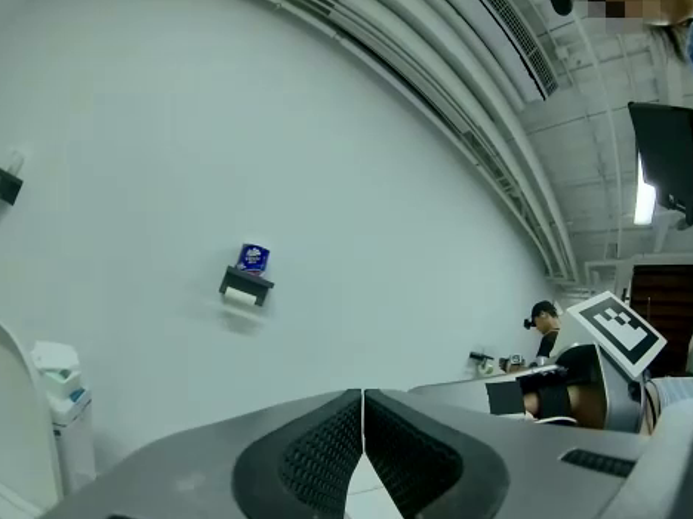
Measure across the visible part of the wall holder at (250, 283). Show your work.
True size ≈ 16.8 cm
Opposite edges: (224, 278), (267, 294)
Size in pixels = sqrt((267 - 224)^2 + (294 - 278)^2) = 46 px
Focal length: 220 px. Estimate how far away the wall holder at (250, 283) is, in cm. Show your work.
Distance = focal length * true size / size in pixels = 220 * 16.8 / 46 = 80.3 cm
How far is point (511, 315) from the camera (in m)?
2.101
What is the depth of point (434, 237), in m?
1.352
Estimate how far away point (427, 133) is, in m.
1.345
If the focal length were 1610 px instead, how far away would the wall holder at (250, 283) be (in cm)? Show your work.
Distance = focal length * true size / size in pixels = 1610 * 16.8 / 46 = 588.0 cm
